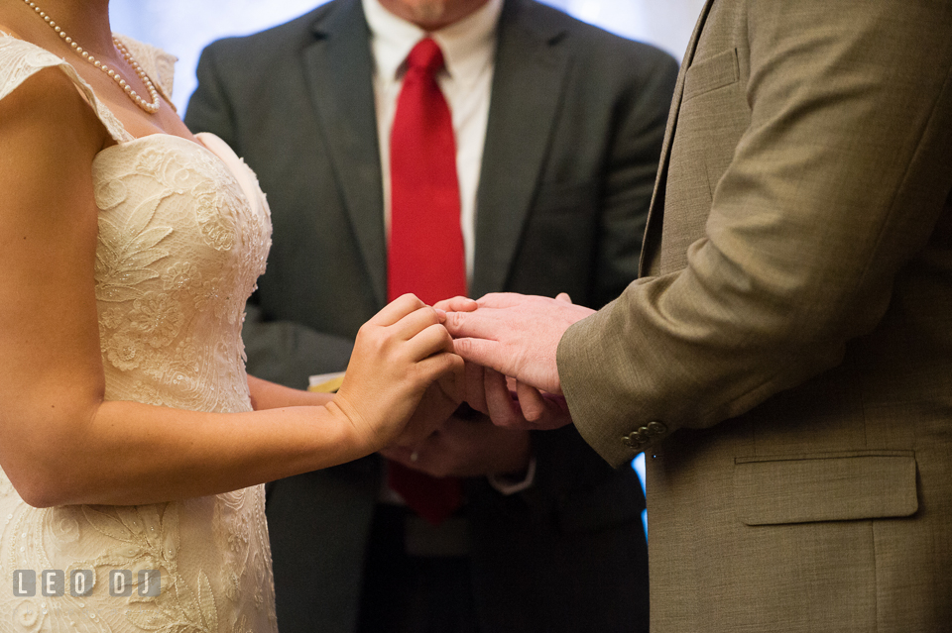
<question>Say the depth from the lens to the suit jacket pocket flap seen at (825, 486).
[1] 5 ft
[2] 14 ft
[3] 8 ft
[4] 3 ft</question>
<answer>4</answer>
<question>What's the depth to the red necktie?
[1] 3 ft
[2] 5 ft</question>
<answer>2</answer>
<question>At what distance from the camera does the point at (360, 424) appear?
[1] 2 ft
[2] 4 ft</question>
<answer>2</answer>
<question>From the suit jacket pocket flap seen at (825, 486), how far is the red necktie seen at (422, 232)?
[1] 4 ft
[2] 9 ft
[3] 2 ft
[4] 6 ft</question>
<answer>3</answer>
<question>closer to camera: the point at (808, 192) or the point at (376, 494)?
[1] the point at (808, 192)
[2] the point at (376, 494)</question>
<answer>1</answer>
